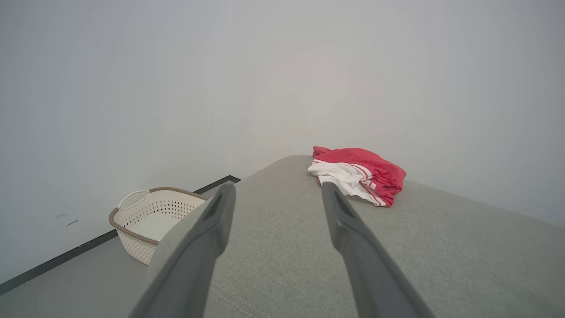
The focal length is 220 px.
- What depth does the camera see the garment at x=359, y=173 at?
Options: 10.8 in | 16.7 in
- 16.7 in
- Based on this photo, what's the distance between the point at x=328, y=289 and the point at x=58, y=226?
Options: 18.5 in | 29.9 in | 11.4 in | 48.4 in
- 29.9 in
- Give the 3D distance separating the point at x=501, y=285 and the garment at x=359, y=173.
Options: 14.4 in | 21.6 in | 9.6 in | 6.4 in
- 9.6 in
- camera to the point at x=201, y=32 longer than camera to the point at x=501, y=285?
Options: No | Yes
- Yes
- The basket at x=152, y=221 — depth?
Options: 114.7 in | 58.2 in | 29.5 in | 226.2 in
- 29.5 in
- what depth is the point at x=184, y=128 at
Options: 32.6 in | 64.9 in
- 32.6 in
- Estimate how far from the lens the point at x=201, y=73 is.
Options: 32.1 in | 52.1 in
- 32.1 in
